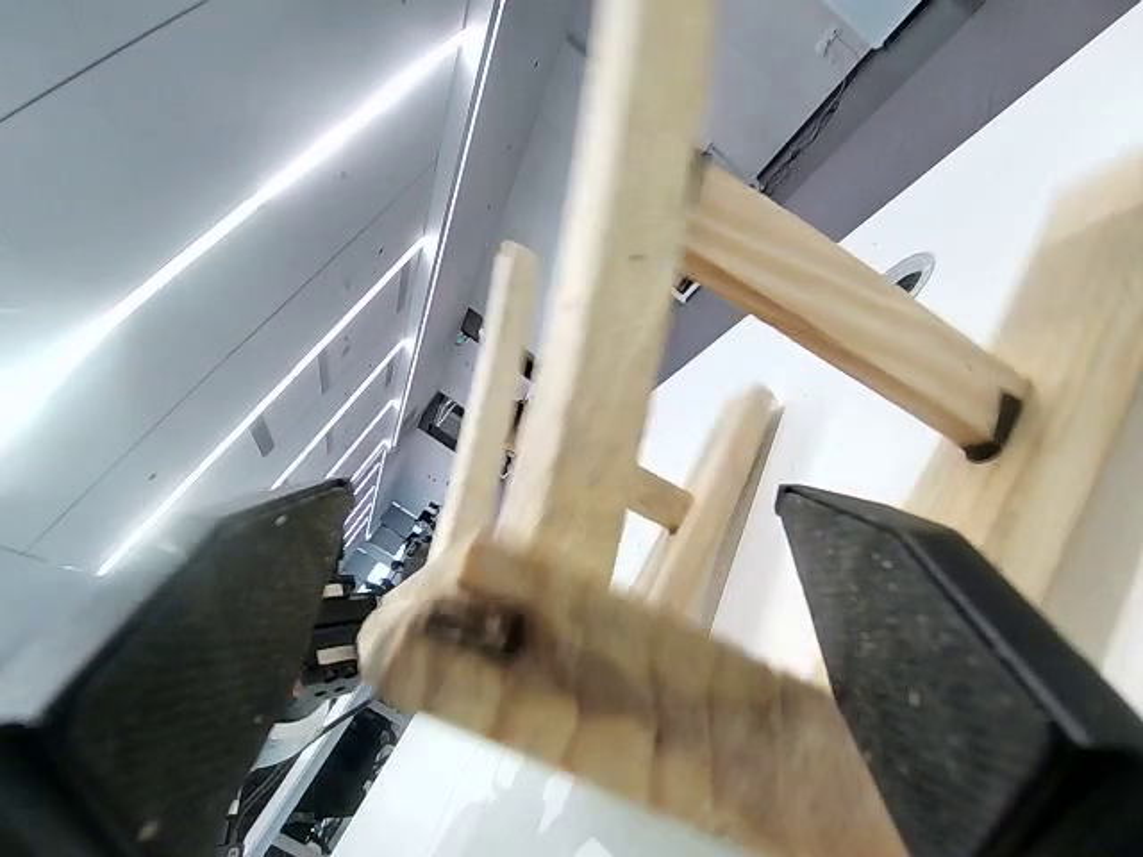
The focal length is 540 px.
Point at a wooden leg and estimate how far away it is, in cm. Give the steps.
Position in the image: (752, 250)
Edges: (821, 356), (876, 271)
Size in pixels = √((876 - 821)² + (356 - 271)²) = 101 px
Real size ≈ 2.8 cm
Distance = focal length × real size / size in pixels = 540 × 2.8 / 101 = 15.0 cm
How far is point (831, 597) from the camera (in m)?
0.083
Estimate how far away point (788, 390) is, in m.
0.359
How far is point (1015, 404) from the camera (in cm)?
15.5
